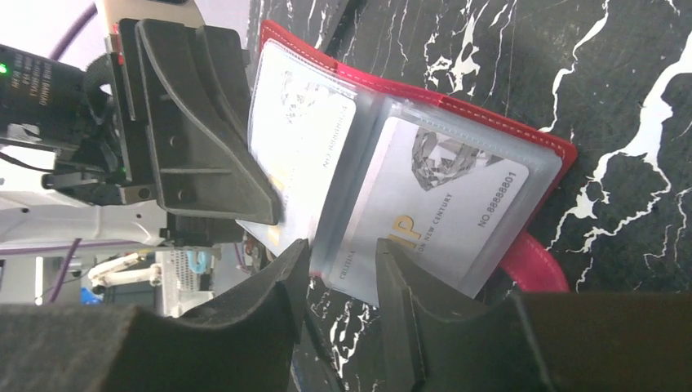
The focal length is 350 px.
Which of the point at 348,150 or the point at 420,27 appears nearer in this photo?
the point at 348,150

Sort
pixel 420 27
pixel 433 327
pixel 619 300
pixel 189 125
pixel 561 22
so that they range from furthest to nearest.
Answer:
pixel 420 27 → pixel 189 125 → pixel 561 22 → pixel 433 327 → pixel 619 300

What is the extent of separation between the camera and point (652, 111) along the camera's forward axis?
118 mm

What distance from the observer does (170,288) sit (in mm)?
1092

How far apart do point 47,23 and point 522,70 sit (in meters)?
0.770

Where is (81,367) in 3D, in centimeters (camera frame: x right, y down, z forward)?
(-2.5, 1.6, 3.3)

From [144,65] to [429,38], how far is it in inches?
6.42

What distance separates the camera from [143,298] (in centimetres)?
253.4

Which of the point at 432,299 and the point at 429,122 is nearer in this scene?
the point at 432,299

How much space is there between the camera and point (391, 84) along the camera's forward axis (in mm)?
127

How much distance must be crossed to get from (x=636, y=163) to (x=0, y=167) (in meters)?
0.428

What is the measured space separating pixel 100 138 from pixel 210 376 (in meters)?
0.282

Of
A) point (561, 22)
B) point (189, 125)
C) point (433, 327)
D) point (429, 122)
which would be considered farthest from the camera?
point (189, 125)

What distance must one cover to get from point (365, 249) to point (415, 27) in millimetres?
161

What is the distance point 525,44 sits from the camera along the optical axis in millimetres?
160

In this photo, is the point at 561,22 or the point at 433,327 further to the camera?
the point at 561,22

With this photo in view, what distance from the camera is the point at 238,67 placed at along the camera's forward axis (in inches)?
8.00

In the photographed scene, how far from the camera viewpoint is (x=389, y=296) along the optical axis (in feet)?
0.351

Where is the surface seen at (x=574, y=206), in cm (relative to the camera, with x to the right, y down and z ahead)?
(9.1, 0.3, 14.1)

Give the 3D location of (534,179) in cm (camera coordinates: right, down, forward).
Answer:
(6.5, -0.7, 12.2)

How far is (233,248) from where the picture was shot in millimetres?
766

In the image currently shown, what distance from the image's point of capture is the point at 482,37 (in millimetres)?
182

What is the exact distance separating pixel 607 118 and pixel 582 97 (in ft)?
0.044
